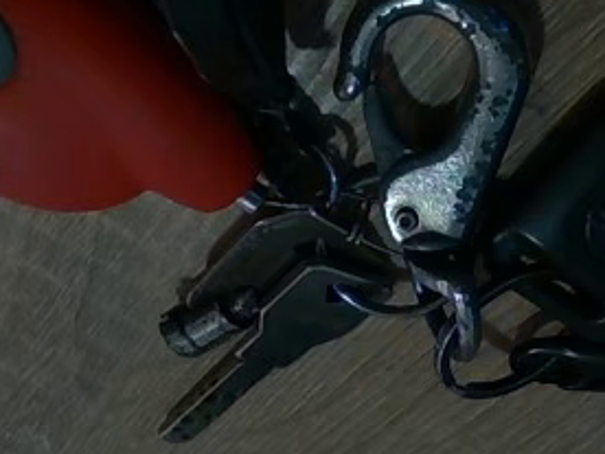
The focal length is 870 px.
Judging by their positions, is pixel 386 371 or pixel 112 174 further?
pixel 386 371

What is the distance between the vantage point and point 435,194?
4.61 inches

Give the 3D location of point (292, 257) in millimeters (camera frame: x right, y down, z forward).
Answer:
(-1, 5, 132)

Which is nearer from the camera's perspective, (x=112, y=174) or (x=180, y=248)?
(x=112, y=174)

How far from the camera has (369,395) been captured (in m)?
0.16

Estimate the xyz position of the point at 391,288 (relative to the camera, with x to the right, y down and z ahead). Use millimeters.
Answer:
(14, 9, 135)

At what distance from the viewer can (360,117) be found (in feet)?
0.40

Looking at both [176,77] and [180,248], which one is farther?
[180,248]

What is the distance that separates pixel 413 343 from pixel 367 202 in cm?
3.2

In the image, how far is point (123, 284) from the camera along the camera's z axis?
0.15m

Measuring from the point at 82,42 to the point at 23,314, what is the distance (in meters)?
0.07

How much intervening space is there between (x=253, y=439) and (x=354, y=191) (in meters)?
0.07

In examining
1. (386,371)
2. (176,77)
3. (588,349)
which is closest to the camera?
(176,77)

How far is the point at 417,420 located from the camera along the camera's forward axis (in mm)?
157

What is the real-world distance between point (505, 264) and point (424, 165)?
0.02m

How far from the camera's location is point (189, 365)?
16.1 centimetres

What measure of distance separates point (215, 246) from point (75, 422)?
5.7 centimetres

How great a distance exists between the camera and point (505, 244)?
0.392ft

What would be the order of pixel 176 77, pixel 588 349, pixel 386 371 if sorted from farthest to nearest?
pixel 386 371 → pixel 588 349 → pixel 176 77

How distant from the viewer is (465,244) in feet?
0.40

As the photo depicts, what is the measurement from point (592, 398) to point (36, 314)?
99 millimetres

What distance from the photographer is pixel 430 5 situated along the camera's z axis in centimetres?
10.6

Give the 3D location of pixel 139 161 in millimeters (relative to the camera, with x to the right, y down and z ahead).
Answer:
(-21, -9, 114)
